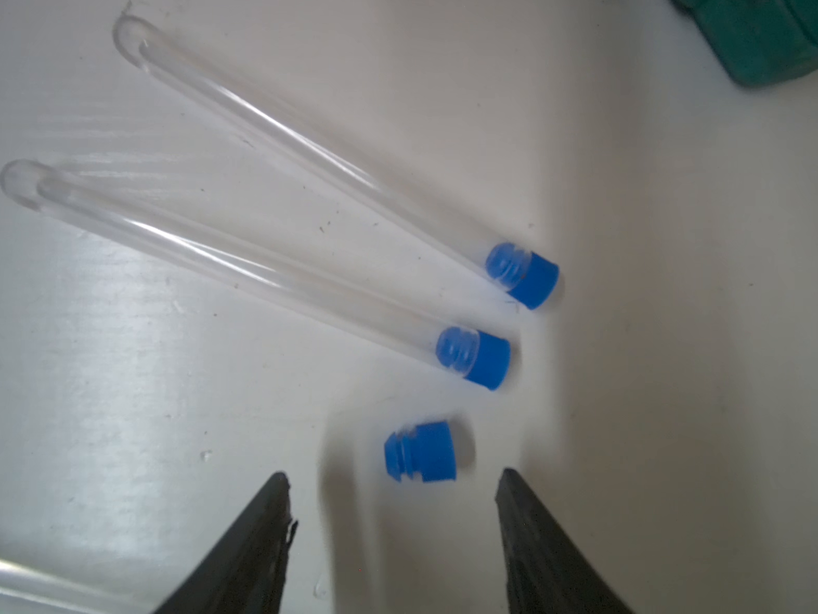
### Does the test tube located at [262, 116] have to move left or right to be centred horizontally in the picture?
Right

### The bright blue stopper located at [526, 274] stays where it is. Does the test tube need to be moved left or right to reach it?
Right

### For reaching the test tube, does the bright blue stopper go up or down in the picture?
Up

